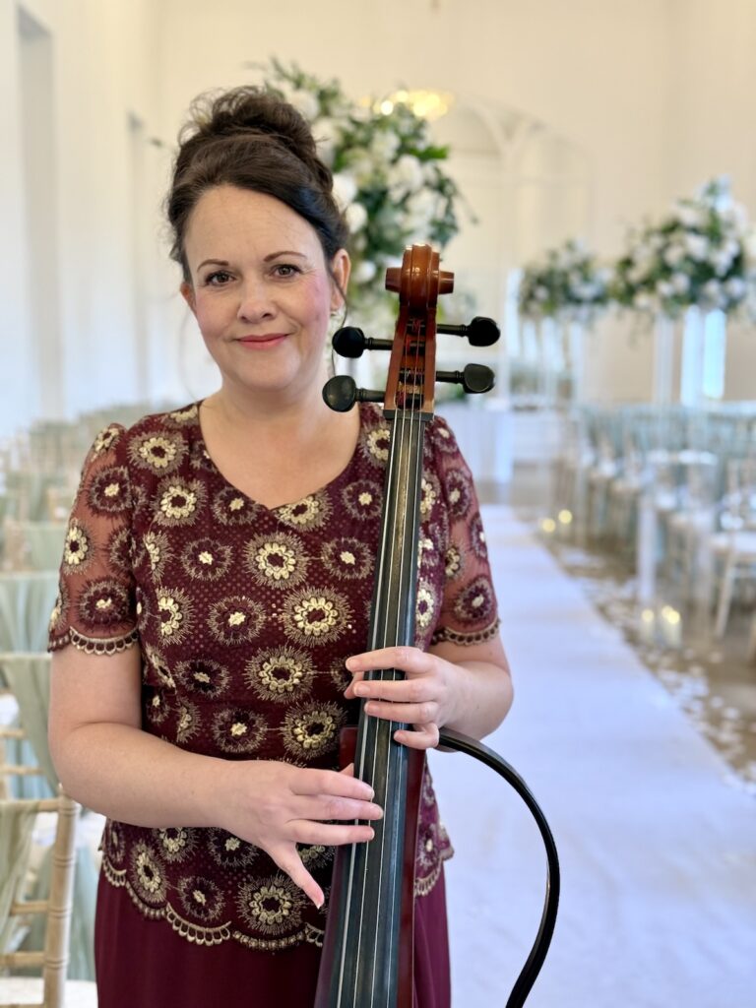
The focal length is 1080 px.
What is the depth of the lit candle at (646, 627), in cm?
549.2
